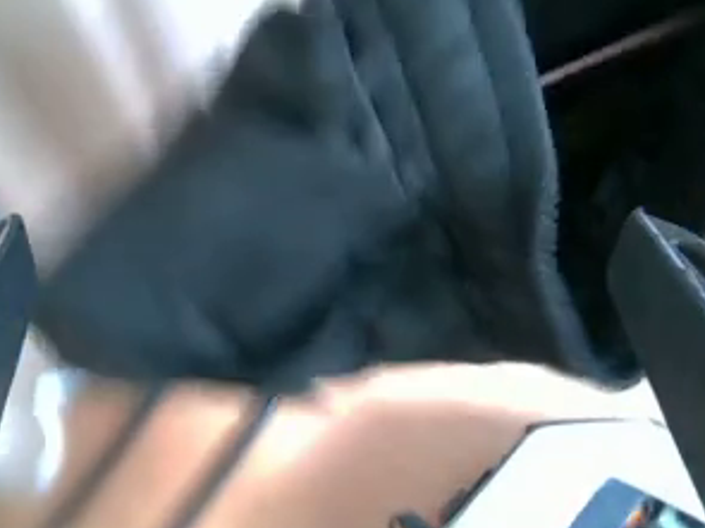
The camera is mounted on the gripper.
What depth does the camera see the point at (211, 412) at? 126.8 cm or so.
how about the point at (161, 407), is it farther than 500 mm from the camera yes
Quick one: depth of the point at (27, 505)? About 121.7 cm from the camera.
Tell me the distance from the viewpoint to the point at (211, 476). 124.0 cm, roughly.
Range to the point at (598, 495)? Somewhere near 99.5 cm.
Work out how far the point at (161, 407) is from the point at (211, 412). About 8.7 cm.
